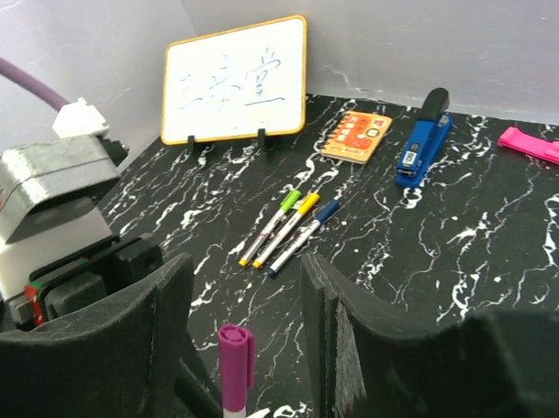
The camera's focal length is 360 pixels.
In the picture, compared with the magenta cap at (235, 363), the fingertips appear higher.
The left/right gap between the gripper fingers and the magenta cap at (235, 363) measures 0.005 m left.
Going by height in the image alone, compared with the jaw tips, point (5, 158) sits higher.
